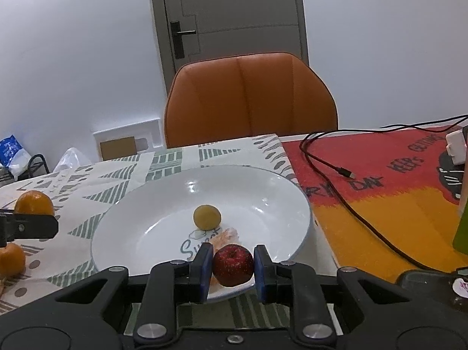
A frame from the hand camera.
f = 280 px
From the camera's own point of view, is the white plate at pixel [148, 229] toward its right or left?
left
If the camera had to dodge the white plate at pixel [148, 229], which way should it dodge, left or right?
right
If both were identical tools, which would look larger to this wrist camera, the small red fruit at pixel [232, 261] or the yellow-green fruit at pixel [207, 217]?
the small red fruit
